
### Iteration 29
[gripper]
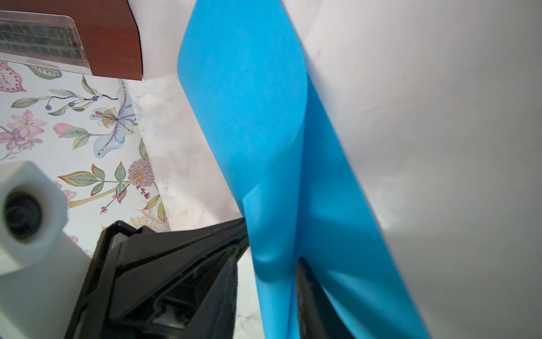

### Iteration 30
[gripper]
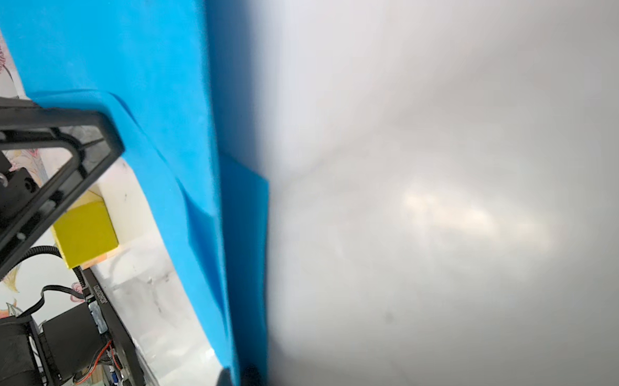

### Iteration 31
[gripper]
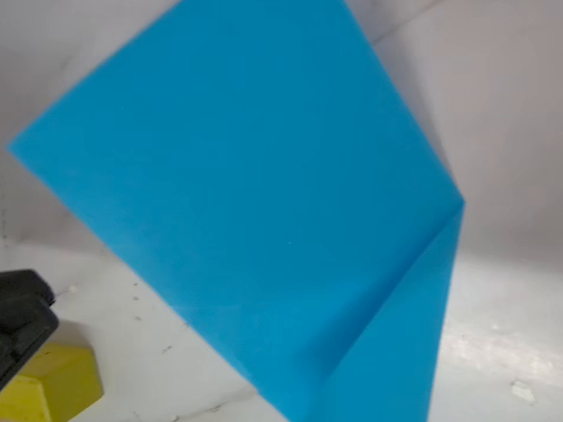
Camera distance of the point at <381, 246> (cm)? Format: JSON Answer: {"answer_cm": 13.2}
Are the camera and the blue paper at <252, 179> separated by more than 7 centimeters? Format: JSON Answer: {"answer": true}
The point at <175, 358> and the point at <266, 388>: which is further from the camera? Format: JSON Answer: {"answer": "point at <175, 358>"}
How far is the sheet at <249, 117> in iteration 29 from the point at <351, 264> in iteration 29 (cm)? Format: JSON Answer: {"answer_cm": 7.3}
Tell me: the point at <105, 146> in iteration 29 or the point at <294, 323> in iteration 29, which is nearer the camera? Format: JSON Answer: {"answer": "point at <294, 323> in iteration 29"}
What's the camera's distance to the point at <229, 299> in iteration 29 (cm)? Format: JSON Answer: {"answer_cm": 7.6}
